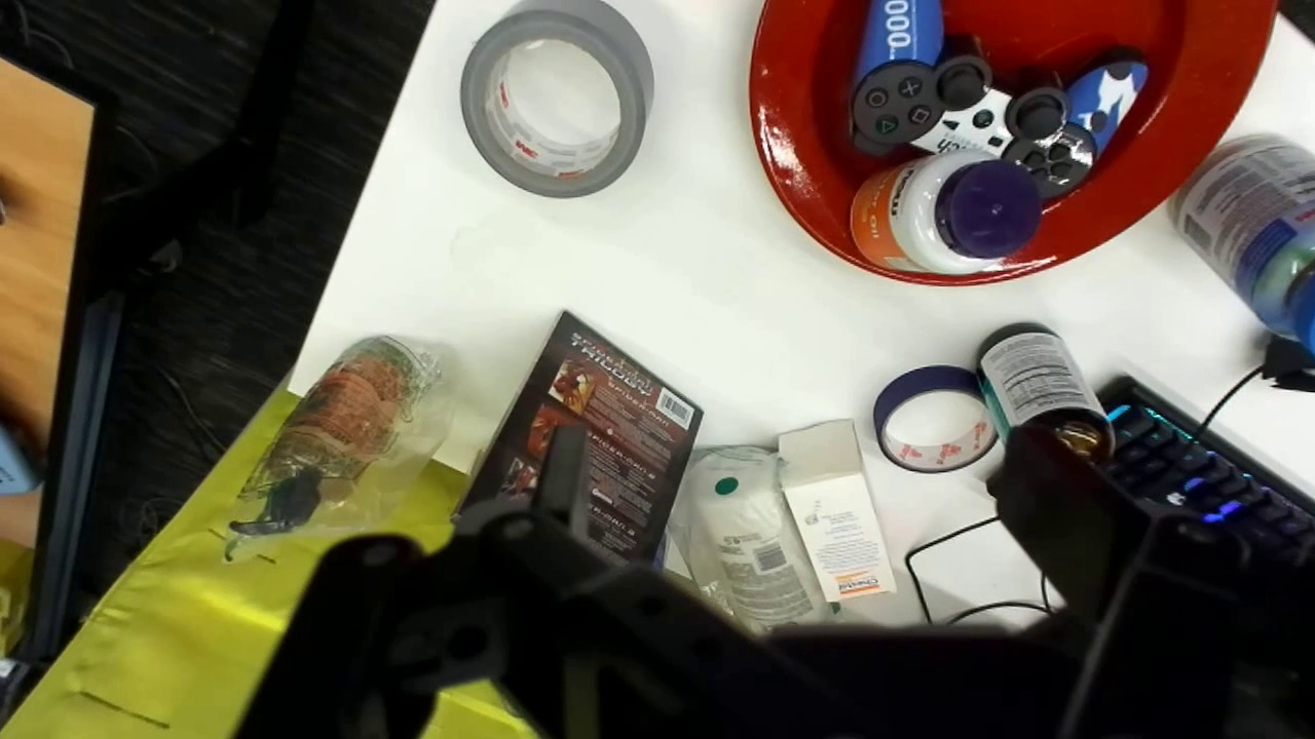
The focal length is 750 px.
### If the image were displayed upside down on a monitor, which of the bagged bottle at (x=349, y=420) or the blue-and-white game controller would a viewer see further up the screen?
the bagged bottle

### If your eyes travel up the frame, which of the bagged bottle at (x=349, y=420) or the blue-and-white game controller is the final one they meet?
the blue-and-white game controller

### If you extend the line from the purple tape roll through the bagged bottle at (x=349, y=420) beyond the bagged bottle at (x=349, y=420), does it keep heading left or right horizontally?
left

